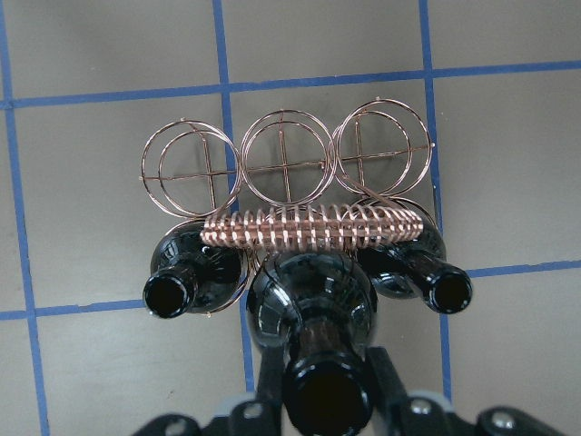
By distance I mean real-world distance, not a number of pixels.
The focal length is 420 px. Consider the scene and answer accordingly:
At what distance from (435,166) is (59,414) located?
1.721ft

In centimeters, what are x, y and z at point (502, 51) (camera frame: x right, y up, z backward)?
(24.0, 19.0, -48.5)

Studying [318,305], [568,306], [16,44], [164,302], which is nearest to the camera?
[318,305]

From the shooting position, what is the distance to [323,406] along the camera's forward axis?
126mm

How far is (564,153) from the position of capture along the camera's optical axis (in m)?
0.495

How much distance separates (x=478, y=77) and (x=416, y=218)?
0.385 meters

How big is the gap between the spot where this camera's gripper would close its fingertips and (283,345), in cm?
1.9

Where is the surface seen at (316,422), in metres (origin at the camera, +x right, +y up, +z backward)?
(0.006, -0.062, -0.126)

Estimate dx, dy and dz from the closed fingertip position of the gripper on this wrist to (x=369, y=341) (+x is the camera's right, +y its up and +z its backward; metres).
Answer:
(0.026, -0.003, -0.050)

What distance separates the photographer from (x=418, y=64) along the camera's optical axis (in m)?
0.481

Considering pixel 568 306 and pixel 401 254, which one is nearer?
pixel 401 254

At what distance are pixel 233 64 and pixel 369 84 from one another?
0.509 feet

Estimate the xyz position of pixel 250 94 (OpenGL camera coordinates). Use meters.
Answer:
(-0.052, 0.137, -0.475)

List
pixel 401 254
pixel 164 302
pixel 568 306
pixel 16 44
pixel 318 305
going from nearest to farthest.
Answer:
1. pixel 318 305
2. pixel 164 302
3. pixel 401 254
4. pixel 16 44
5. pixel 568 306

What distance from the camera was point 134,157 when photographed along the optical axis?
473 millimetres

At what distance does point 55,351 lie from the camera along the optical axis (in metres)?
0.480

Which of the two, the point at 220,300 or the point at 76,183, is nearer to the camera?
the point at 220,300

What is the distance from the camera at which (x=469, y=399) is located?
507mm

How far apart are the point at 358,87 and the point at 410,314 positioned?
10.73 inches

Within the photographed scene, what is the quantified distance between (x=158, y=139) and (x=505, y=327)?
464 millimetres

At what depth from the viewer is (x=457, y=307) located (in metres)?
0.240

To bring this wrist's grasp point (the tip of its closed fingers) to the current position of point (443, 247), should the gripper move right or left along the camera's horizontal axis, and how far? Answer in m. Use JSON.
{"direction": "right", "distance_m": 0.103}

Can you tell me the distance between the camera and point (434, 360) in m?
0.502

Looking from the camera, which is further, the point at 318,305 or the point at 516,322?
the point at 516,322

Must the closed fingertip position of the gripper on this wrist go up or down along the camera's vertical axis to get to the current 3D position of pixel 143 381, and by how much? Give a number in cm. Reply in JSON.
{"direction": "down", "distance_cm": 13.3}

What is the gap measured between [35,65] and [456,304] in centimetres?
49.1

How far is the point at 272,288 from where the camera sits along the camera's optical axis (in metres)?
0.203
